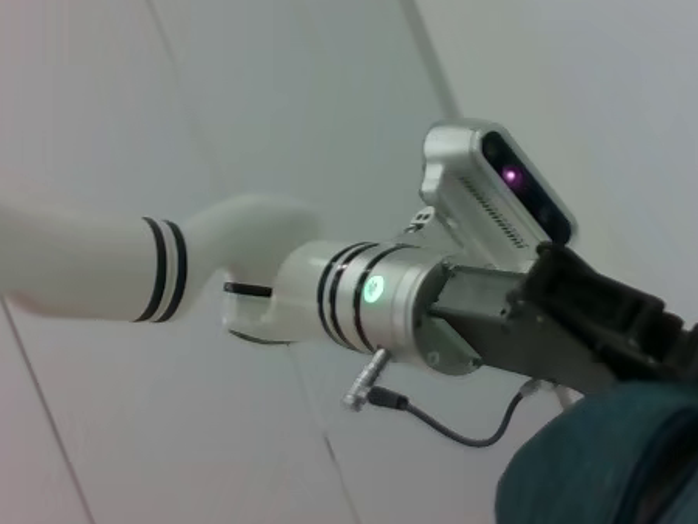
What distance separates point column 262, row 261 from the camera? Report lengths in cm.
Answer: 51.3 centimeters from the camera.
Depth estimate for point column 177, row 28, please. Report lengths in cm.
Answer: That's 153.2 centimeters.
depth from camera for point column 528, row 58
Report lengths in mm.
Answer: Roughly 1060 millimeters.
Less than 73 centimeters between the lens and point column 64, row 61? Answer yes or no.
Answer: No
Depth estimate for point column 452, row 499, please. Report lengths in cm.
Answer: Estimated at 149.8 centimeters.
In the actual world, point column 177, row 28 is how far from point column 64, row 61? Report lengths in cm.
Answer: That's roughly 18.4 centimeters.
